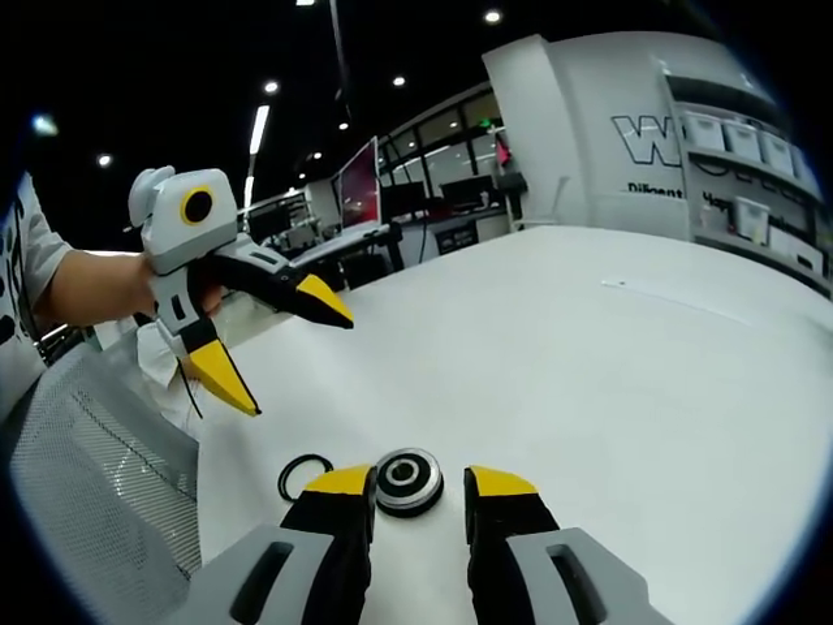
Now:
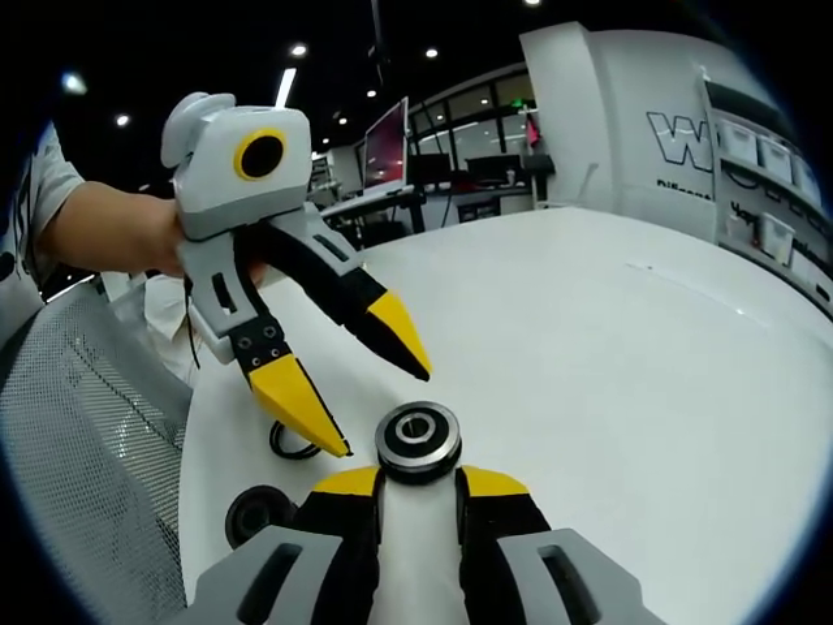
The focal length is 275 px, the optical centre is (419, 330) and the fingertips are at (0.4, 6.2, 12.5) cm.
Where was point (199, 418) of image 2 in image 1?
[208, 468]
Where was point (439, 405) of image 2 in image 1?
[422, 450]
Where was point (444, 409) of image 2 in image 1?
[426, 454]
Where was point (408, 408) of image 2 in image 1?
[395, 455]
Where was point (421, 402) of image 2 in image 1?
[406, 449]
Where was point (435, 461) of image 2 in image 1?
[421, 498]
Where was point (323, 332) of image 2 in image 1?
[305, 374]
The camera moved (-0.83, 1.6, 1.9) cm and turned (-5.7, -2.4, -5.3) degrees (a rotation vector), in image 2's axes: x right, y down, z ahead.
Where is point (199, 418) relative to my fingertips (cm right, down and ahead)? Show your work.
In image 1: (208, 468)
Lens distortion: too large to triangulate
Estimated depth ≈ 17.3 cm
Right of the camera ≈ -19.2 cm
Down from the camera ≈ 7.7 cm
Offset = (right, down, depth) − fingertips = (-19.2, 7.7, 17.3) − (0.4, 6.2, 12.5) = (-19.6, 1.5, 4.8) cm
Between the fingers? no
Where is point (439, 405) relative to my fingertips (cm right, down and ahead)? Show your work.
In image 1: (422, 450)
Lens distortion: too large to triangulate
Estimated depth ≈ 13.7 cm
Right of the camera ≈ 1.0 cm
Down from the camera ≈ 3.9 cm
Offset = (right, down, depth) − fingertips = (1.0, 3.9, 13.7) − (0.4, 6.2, 12.5) = (0.6, -2.3, 1.2) cm
Between the fingers? no
